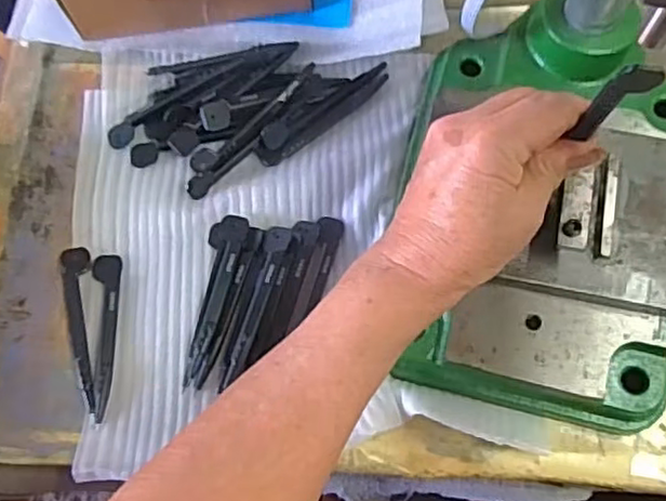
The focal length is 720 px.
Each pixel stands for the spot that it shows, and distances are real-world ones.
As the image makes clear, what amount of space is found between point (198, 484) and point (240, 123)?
0.792ft

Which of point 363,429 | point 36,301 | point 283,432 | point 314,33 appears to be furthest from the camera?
point 314,33

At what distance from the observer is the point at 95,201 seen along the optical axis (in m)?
0.440

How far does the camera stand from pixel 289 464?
282 millimetres

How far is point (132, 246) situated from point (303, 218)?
104 millimetres

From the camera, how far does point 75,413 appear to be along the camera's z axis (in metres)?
0.396

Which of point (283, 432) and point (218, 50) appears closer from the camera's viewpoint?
point (283, 432)

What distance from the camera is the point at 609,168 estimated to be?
38.7 cm

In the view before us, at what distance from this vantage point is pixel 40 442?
15.49 inches

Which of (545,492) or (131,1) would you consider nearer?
(545,492)

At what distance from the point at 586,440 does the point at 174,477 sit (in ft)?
0.755

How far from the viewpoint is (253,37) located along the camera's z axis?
46.4cm

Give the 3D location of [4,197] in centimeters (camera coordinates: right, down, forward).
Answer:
(-20.3, -3.3, 44.2)

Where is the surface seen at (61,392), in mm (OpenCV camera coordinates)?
(-152, 79, 399)

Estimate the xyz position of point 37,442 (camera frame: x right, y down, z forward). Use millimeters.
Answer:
(-163, 105, 393)

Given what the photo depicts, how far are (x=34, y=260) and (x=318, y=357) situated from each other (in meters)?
0.218

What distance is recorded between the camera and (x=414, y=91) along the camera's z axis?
0.465 metres

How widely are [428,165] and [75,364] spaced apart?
230 mm

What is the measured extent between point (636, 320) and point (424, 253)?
0.459 ft

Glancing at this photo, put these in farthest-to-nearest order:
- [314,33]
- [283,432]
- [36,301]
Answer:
[314,33]
[36,301]
[283,432]

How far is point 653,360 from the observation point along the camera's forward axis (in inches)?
15.01

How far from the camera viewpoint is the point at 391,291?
30.7cm

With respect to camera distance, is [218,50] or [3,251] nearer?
[3,251]
